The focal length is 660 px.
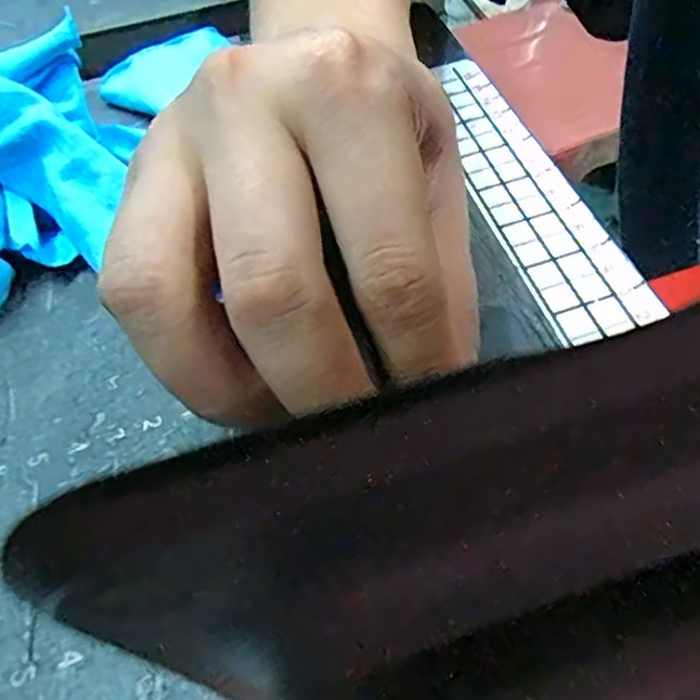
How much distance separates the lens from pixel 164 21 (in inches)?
13.32

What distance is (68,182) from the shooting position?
0.221m

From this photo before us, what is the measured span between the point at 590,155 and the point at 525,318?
30.38 inches

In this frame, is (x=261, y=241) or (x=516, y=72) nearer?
(x=261, y=241)

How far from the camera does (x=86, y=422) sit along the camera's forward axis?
192 millimetres

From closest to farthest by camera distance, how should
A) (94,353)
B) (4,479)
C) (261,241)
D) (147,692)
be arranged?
(261,241) → (147,692) → (4,479) → (94,353)

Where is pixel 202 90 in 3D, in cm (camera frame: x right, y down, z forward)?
(-3.0, -5.4, 13.6)

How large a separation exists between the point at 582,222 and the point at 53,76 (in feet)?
0.614

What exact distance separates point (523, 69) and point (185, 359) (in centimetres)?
111.8

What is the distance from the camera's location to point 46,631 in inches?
6.25

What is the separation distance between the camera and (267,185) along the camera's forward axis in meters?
0.124

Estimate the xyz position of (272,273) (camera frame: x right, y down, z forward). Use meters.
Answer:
(-0.013, -0.014, 0.119)

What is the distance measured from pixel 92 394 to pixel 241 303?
95mm

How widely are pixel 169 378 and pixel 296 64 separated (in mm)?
68

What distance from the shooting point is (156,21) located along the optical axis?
1.113 ft

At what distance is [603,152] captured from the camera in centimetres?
85.6

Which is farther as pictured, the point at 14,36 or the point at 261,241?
the point at 14,36

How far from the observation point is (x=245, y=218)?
12.3 cm

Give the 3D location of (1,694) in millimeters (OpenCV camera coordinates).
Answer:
(-72, 71, 153)

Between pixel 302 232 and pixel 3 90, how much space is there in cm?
15.7

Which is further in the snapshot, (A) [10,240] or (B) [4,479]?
(A) [10,240]

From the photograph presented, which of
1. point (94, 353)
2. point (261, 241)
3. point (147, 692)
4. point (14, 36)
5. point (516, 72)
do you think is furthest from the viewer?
point (516, 72)

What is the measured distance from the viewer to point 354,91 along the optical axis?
0.422 feet
